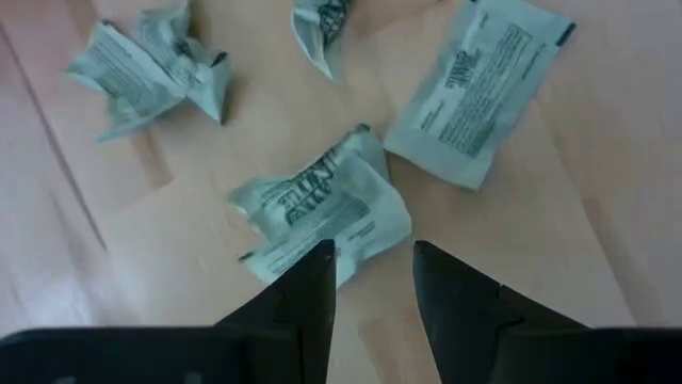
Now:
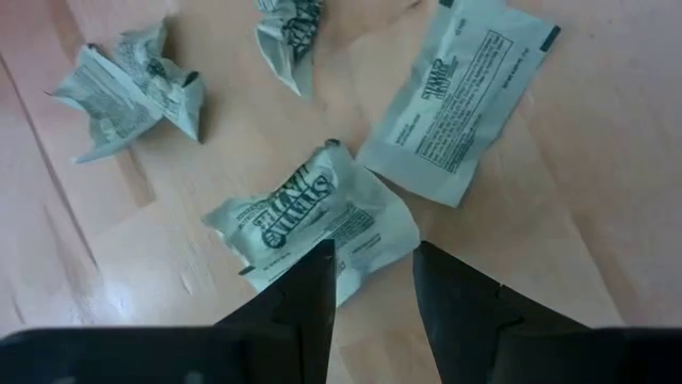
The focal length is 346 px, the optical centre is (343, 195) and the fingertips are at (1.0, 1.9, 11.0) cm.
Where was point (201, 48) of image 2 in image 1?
[227, 29]
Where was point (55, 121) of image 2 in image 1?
[65, 98]
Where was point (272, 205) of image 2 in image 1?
[299, 185]
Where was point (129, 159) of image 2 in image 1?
[144, 139]
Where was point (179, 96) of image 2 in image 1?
[206, 76]
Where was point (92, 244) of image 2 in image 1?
[100, 226]
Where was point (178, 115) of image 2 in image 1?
[203, 96]
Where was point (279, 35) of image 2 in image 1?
[317, 19]
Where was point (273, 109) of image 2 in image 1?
[300, 92]
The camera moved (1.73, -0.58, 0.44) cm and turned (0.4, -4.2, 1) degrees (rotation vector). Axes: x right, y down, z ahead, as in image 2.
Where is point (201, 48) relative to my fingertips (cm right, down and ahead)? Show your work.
In image 1: (227, 29)
Lens distortion: small
With the camera's turn undone = (227, 29) rotated by (-0.4, 4.2, -1) degrees = (252, 37)
Shift in x = 252 - 201 = 51 px
Pixels from centre = 252 - 343 = -91 px
Depth = (focal length · move right - pixels from centre · move ahead) / shift = (346 · 1.73 - (-91) · 0.44) / 51 = (598.58 - (-40.04)) / 51 = 638.62 / 51 = 12.5 cm
Right of the camera = (x - centre x) · depth / focal length = (201 - 343) · 12.5 / 346 = -5.1 cm
Down from the camera = (y - centre y) · depth / focal length = (48 - 195) · 12.5 / 346 = -5.3 cm
From the fingertips = (right, down, depth) - fingertips = (-5.1, -5.3, 12.5) - (1.0, 1.9, 11.0) = (-6.1, -7.2, 1.5) cm
Between the fingers? no
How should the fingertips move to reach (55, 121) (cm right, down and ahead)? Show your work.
In image 1: (65, 98)
Lens distortion: small
With the camera's turn undone = (65, 98) rotated by (-0.4, 4.2, -1) degrees = (103, 110)
Shift in x = 103 - 55 = 48 px
Pixels from centre = 103 - 343 = -240 px
Depth = (focal length · move right - pixels from centre · move ahead) / shift = (346 · 1.73 - (-240) · 0.44) / 48 = (598.58 - (-105.6)) / 48 = 704.18 / 48 = 14.7 cm
Right of the camera ≈ -12.4 cm
Down from the camera ≈ -3.2 cm
From the fingertips = (right, down, depth) - fingertips = (-12.4, -3.2, 14.7) - (1.0, 1.9, 11.0) = (-13.4, -5.1, 3.7) cm
Between the fingers? no
